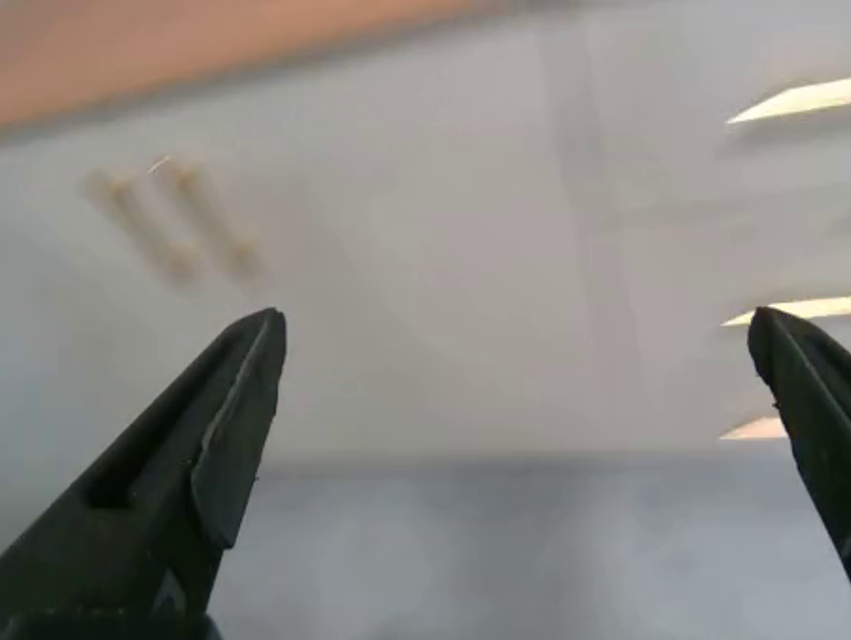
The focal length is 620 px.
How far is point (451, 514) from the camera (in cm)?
105.3
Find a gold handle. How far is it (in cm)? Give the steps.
Location: (110, 190)
Opposite edges: (94, 173), (190, 269)
Size in pixels = √((190 − 94)² + (269 − 173)²) = 136 px
Physical size ≈ 13.3 cm
Distance = focal length × physical size ÷ size in pixels = 620 × 13.3 ÷ 136 = 60.6 cm
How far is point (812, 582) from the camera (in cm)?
84.7
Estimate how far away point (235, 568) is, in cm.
109.1
